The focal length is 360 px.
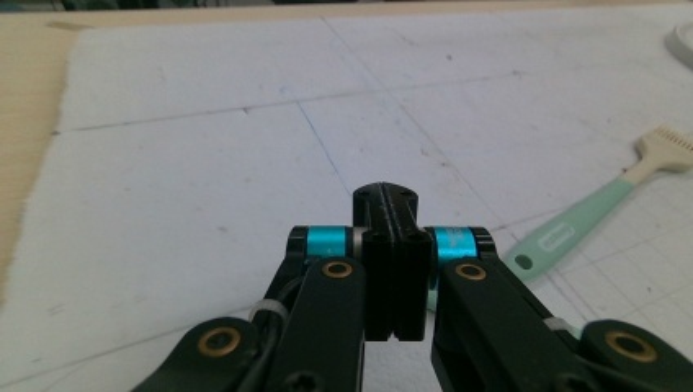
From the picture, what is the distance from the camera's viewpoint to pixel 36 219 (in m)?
0.148

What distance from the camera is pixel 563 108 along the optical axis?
10.18 inches

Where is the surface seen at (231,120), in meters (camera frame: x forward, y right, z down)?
(0.207, -0.067, -0.044)

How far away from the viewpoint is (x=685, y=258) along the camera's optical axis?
0.170 m

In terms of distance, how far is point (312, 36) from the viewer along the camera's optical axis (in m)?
0.298

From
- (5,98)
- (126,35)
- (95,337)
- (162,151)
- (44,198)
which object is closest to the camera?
(95,337)

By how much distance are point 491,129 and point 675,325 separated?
13.4cm

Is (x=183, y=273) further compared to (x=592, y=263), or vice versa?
(x=592, y=263)

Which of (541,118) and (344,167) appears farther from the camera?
(541,118)

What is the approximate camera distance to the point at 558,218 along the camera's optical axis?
17.2cm

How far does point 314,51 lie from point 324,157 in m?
0.128

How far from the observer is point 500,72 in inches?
11.36

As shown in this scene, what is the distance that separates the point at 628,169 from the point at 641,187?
0.62 inches

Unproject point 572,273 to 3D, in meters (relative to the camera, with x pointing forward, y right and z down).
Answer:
(0.157, 0.101, 0.035)

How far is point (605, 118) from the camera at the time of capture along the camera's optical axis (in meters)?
0.255

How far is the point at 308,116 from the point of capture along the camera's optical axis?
0.218 metres

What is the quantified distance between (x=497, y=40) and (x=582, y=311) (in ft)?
0.910
